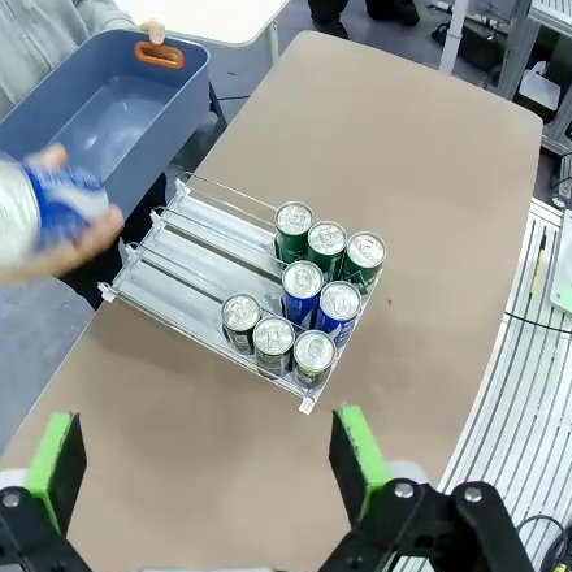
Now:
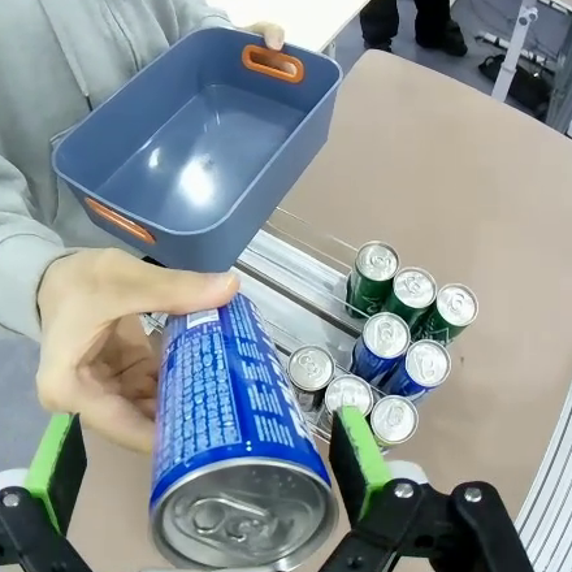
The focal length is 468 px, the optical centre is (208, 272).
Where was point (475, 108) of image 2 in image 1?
[401, 76]
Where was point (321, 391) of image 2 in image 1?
[250, 331]
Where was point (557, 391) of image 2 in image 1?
[486, 325]
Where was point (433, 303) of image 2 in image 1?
[344, 249]
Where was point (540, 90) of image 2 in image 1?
[495, 52]
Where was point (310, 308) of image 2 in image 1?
[248, 267]
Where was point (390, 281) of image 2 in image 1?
[305, 234]
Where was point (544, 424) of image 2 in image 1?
[476, 357]
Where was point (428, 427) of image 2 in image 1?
[360, 363]
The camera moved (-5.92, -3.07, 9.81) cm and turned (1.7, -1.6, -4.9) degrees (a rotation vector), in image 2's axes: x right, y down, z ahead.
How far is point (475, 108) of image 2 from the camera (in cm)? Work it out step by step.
In image 1: (401, 76)
Lens distortion: too large to triangulate
Estimated depth ≈ 79.4 cm
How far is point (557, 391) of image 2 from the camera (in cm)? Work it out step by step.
In image 1: (486, 325)
Lens distortion: too large to triangulate
Estimated depth ≈ 53.3 cm
